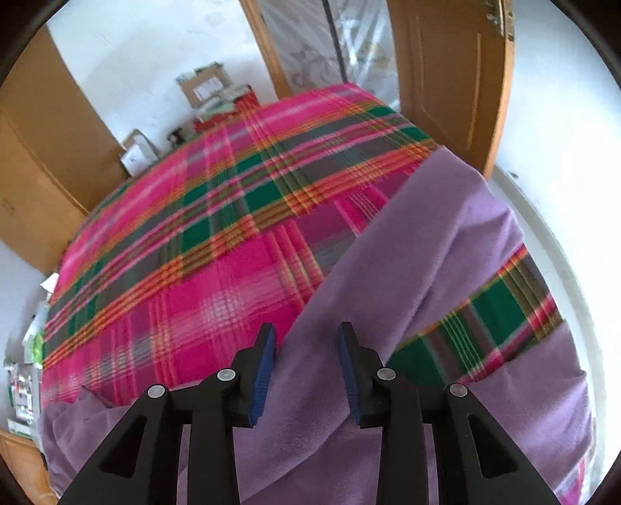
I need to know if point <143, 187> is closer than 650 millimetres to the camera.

Yes.

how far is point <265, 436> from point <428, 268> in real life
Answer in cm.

13.5 centimetres.

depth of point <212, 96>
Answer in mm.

833 millimetres.

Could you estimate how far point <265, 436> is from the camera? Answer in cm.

10.5 centimetres.

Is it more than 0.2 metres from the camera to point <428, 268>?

No.

